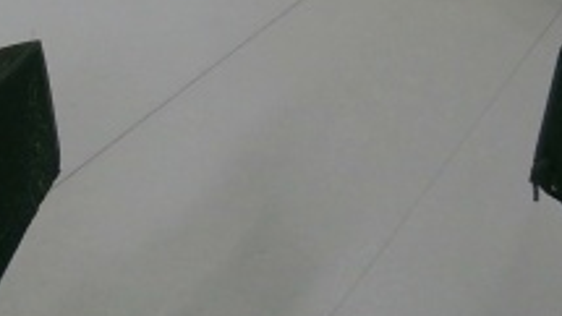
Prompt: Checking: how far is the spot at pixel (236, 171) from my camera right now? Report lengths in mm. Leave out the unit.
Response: 196

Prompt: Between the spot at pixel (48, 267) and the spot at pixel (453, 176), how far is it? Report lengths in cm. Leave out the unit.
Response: 14.3

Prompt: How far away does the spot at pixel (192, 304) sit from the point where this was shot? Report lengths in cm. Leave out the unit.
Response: 16.8

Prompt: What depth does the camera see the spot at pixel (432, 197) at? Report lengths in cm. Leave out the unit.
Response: 20.7

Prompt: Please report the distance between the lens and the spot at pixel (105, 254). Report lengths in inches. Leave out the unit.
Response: 6.7

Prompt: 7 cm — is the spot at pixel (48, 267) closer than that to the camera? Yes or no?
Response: no

